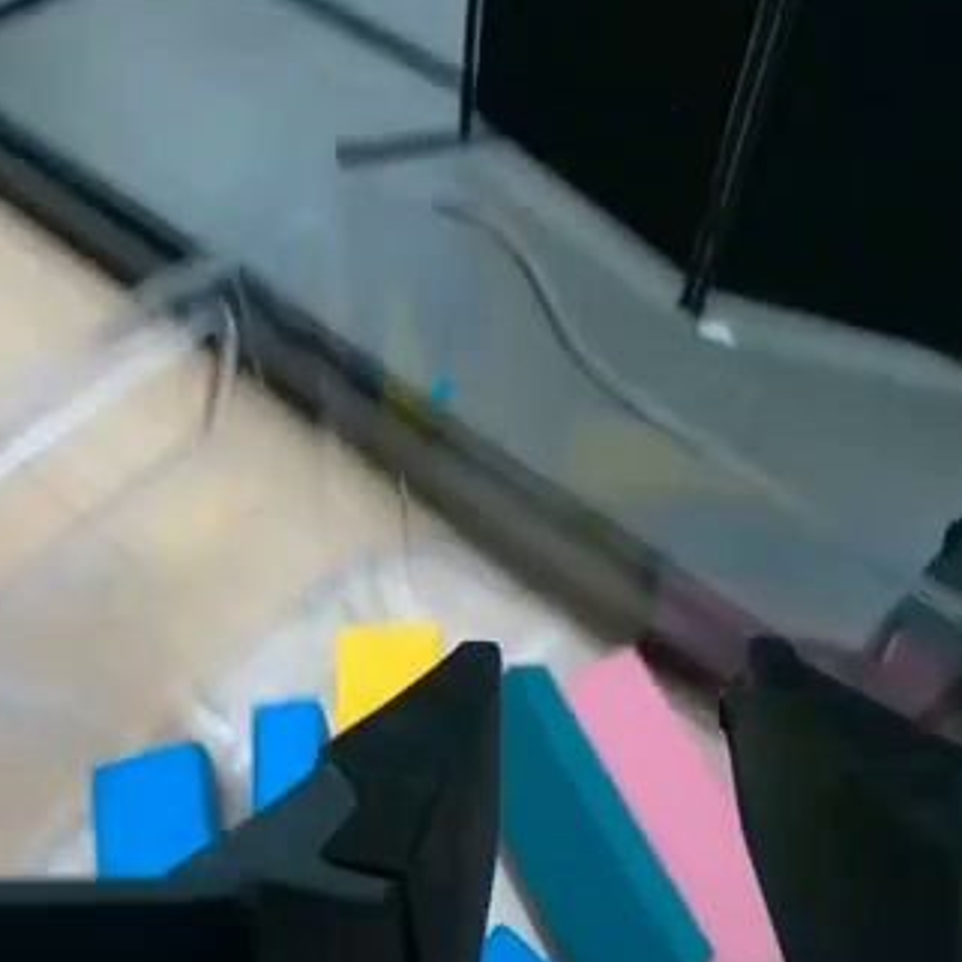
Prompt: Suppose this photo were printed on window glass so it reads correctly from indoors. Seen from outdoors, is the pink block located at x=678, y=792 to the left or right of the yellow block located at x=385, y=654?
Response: left

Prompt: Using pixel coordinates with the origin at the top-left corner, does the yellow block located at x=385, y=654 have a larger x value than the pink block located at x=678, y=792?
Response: no

